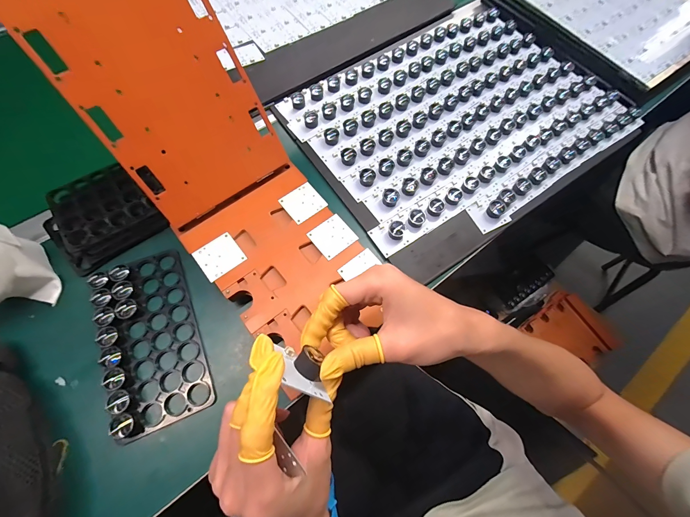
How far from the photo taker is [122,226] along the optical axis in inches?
14.90

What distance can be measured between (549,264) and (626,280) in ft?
0.669

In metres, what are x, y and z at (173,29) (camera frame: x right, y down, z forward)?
(-0.164, -0.220, 0.289)

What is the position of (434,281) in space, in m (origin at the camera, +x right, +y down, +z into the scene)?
(0.116, 0.030, 0.392)

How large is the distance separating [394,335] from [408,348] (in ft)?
0.044

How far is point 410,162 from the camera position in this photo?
448 millimetres

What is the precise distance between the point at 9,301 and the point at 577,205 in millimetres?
1059

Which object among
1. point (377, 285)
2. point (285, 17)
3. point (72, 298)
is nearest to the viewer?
point (377, 285)

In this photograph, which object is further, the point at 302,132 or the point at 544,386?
the point at 302,132

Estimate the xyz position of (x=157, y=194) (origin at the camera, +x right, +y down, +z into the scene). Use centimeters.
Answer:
(-20.3, -6.9, 32.7)

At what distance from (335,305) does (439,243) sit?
0.234 metres

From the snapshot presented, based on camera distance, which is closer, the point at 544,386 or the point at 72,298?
the point at 544,386

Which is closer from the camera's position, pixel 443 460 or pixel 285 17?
pixel 443 460

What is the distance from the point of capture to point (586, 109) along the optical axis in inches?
19.21

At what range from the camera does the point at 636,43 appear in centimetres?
54.6

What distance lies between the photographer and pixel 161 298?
0.362 metres

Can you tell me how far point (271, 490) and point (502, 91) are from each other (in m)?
0.610

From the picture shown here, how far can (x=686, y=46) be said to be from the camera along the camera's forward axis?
526mm

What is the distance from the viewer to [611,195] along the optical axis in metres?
0.674

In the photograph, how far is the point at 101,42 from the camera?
26.6cm

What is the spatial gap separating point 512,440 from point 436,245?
0.317m

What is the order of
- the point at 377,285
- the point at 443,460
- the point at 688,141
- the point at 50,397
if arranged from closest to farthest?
the point at 377,285 < the point at 50,397 < the point at 443,460 < the point at 688,141

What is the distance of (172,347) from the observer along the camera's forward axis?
0.341 m
